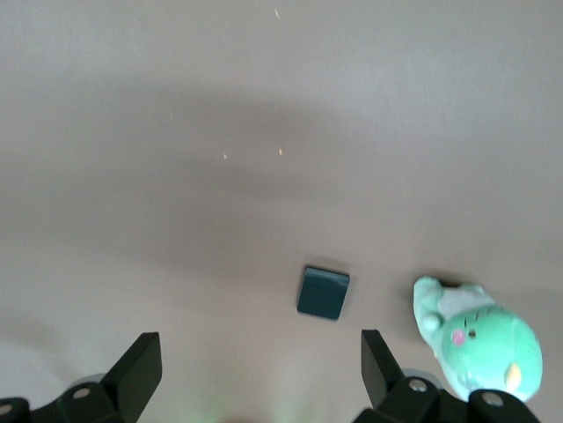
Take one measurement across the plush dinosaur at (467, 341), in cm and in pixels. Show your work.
Real size: about 10.7 cm
Edge pixels: (438, 359), (516, 314)
Size in pixels = sqrt((516 - 438)^2 + (359 - 314)^2) = 90 px
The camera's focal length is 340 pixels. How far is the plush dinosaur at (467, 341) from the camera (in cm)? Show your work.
Distance from the camera = focal length * real size / size in pixels = 340 * 10.7 / 90 = 40.4 cm
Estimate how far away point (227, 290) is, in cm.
58.1
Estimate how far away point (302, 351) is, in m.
0.603
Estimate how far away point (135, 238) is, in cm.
57.0
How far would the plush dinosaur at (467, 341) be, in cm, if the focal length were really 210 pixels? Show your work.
Distance from the camera = focal length * real size / size in pixels = 210 * 10.7 / 90 = 25.0 cm
